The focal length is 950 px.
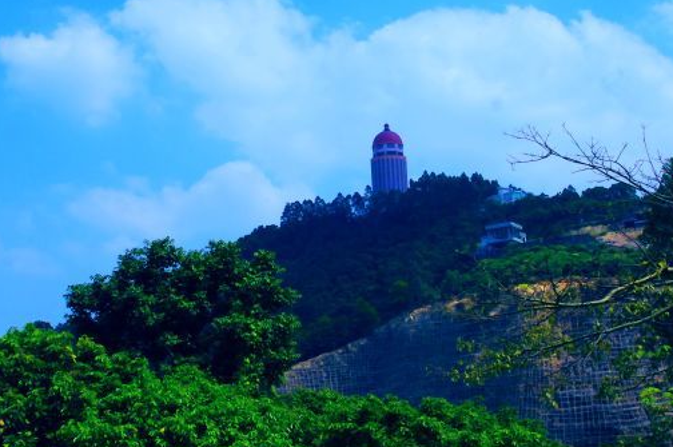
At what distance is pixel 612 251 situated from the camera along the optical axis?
39.7 meters

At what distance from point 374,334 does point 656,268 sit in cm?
3727

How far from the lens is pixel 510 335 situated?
4064 centimetres

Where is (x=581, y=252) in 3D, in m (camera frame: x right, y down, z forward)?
(12.20, 1.46, 47.10)

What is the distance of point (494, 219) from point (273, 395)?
54873 mm

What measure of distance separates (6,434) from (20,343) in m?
2.20

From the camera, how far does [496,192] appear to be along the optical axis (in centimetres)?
7699

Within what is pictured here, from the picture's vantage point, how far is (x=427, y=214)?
245ft

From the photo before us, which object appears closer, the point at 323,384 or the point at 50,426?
the point at 50,426

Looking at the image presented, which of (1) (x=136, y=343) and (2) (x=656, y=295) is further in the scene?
(1) (x=136, y=343)

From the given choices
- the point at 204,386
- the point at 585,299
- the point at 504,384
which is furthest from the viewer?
the point at 504,384

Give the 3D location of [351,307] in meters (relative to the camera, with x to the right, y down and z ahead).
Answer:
(0.89, 4.71, 54.20)

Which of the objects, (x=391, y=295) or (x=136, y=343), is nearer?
(x=136, y=343)

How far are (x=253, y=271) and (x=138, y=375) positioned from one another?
25.7 feet

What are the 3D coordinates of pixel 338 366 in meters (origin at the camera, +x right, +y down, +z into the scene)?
(0.13, 7.11, 48.37)

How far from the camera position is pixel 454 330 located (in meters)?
44.7

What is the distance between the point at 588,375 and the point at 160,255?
19706mm

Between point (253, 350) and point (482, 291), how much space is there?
10.4 meters

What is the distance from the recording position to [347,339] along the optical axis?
164ft

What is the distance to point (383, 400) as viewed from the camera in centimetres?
1284

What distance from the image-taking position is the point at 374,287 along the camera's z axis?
5865 centimetres

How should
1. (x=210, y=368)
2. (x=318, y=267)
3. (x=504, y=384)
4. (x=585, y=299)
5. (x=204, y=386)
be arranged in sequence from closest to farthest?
(x=585, y=299) → (x=204, y=386) → (x=210, y=368) → (x=504, y=384) → (x=318, y=267)

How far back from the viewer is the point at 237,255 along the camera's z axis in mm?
21478
